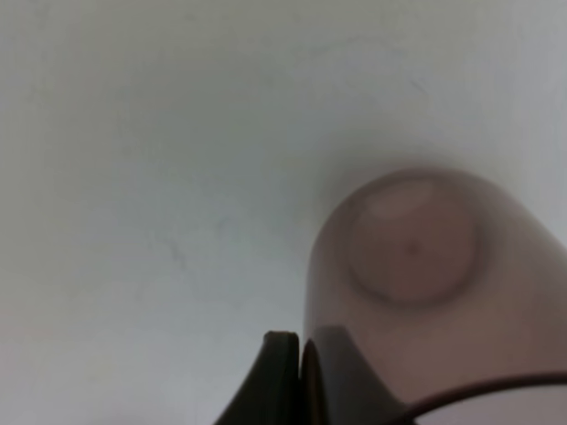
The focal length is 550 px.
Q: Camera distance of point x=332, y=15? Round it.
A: The depth is 16 cm.
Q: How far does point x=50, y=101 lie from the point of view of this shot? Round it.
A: Looks like 18 cm.
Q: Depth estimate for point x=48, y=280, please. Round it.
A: It's roughly 22 cm from the lens.
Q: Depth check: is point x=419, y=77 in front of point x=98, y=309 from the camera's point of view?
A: Yes
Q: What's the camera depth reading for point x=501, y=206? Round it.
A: Its depth is about 18 cm.
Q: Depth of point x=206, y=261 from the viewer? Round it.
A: I'd say 20 cm.
